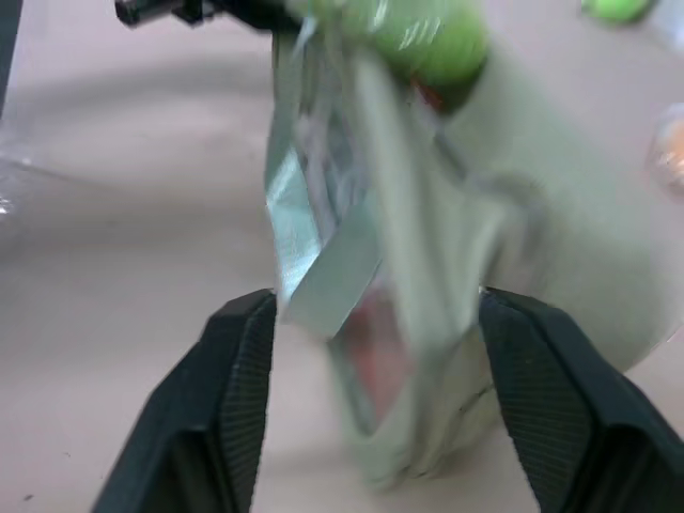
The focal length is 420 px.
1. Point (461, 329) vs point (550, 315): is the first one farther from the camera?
Yes.
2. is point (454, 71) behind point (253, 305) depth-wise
Yes.
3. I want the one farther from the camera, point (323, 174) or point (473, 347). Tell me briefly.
Of the two, point (323, 174) and point (473, 347), the farther is point (323, 174).
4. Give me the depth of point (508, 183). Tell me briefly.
Point (508, 183) is at a depth of 10.6 cm.
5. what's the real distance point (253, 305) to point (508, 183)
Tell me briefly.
Between point (253, 305) and point (508, 183), the distance is 6.9 cm.
